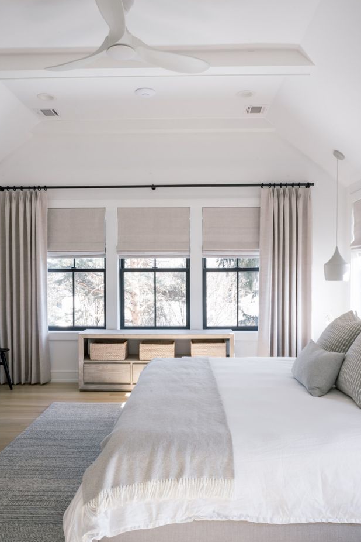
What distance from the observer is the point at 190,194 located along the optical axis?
15.7ft

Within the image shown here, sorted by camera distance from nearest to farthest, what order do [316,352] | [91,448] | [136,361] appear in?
[316,352] → [91,448] → [136,361]

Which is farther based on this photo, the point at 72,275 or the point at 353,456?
the point at 72,275

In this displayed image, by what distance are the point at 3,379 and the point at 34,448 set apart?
1983 millimetres

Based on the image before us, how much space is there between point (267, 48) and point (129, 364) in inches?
129

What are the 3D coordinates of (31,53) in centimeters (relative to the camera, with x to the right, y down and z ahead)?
(-115, -168, 319)

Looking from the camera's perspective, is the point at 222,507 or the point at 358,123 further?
the point at 358,123

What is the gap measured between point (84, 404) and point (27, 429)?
725mm

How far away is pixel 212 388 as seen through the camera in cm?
243

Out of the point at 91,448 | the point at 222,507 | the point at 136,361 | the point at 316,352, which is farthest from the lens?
the point at 136,361

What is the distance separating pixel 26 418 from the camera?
11.9 ft

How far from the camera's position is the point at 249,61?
318cm

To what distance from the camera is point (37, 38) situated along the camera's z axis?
2.98 metres

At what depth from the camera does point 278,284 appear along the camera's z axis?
4.59 m

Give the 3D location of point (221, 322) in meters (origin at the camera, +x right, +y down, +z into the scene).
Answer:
(0.50, 0.63, 4.92)

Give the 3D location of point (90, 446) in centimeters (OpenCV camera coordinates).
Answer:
(-68, 134, 302)

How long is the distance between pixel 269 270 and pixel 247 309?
607 millimetres

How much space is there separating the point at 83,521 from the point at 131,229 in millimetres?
3579

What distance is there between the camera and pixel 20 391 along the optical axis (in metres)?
4.45

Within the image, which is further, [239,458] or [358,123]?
[358,123]

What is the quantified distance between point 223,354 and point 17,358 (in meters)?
2.43

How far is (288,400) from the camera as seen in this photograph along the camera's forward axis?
2.19 meters

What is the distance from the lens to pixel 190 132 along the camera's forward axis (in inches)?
187
